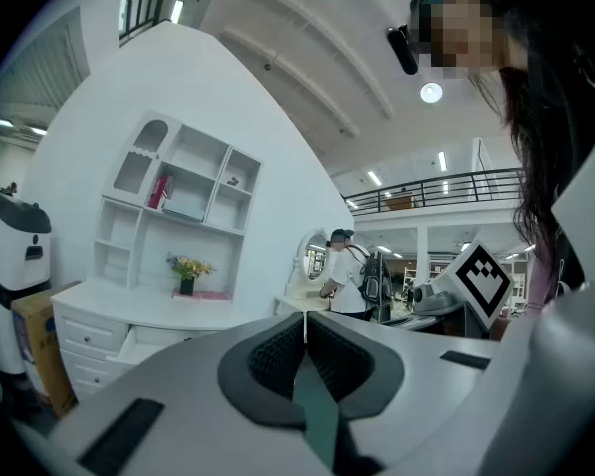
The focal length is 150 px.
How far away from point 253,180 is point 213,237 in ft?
1.872

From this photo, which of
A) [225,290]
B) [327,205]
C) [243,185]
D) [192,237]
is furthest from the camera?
[327,205]

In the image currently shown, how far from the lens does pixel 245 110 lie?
4.209ft

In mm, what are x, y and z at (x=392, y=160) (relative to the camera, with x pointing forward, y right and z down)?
(4666, 3483, -2877)

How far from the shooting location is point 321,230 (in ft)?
6.209

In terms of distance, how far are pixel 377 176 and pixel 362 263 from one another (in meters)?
5.626

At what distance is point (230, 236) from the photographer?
121.3 cm

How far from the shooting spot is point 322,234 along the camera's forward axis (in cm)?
190.6

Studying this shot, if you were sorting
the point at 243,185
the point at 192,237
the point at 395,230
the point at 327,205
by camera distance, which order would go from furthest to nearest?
the point at 395,230, the point at 327,205, the point at 243,185, the point at 192,237

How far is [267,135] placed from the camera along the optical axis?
4.815 ft

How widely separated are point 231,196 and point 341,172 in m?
5.397

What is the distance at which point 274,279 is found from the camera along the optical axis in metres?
1.496

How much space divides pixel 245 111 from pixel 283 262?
1.676m

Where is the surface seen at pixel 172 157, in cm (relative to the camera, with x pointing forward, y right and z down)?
(87.5, -94.6, -61.3)

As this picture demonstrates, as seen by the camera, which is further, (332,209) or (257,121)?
(332,209)

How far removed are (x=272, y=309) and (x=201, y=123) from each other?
190.4 cm

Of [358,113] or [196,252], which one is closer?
[196,252]

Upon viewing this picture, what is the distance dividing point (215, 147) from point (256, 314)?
1529 millimetres

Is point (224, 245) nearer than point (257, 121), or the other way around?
point (224, 245)

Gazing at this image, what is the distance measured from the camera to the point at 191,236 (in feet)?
3.335

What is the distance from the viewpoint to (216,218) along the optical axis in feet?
3.796

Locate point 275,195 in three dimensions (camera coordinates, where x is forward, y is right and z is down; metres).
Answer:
(1.524, -0.228, -0.441)

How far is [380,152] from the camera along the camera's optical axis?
15.089 ft
